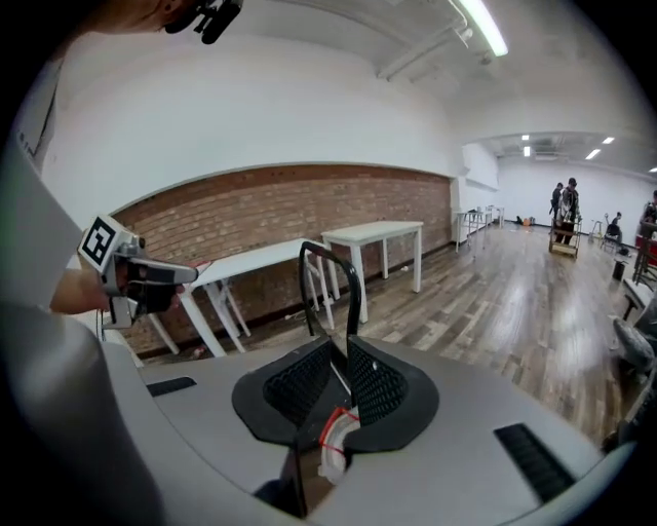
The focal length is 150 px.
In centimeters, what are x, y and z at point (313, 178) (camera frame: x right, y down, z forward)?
(-21.8, -79.4, 134.3)

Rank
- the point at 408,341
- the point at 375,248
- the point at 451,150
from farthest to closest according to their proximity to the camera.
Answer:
1. the point at 451,150
2. the point at 375,248
3. the point at 408,341

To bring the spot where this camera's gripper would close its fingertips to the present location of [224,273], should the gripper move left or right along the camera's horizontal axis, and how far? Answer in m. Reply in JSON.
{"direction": "left", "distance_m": 0.580}

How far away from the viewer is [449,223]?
2.622 meters

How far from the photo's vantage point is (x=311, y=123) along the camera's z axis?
1077 mm

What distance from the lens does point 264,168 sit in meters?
1.133

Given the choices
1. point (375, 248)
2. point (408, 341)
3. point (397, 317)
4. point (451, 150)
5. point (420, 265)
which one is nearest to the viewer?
point (408, 341)

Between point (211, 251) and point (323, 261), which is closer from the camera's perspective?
point (211, 251)

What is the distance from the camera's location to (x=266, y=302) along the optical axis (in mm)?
1393

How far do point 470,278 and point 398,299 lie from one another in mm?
1029

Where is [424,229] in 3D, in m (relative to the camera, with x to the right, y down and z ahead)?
(1.395, -0.530, 2.256)

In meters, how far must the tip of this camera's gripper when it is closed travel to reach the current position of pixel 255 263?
0.827

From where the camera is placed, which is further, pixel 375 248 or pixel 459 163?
pixel 459 163

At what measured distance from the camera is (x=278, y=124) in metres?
0.968

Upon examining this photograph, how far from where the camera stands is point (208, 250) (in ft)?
3.508

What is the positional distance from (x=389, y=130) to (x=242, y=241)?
1975mm

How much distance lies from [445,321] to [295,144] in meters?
1.897

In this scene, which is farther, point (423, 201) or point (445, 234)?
point (445, 234)

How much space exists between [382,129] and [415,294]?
185.5 cm

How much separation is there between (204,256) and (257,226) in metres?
0.516

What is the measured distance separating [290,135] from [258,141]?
0.867ft

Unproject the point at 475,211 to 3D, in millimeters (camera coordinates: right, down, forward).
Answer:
(2279, -850, 1970)

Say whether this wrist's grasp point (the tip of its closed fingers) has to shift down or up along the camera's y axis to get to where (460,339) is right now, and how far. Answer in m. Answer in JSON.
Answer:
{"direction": "down", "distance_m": 0.492}

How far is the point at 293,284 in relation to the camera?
1.482 meters

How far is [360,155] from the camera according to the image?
135.9 centimetres

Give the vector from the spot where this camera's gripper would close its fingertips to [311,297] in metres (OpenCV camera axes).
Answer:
(-0.260, 0.314, 1.500)

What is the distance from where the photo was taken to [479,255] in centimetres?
212.3
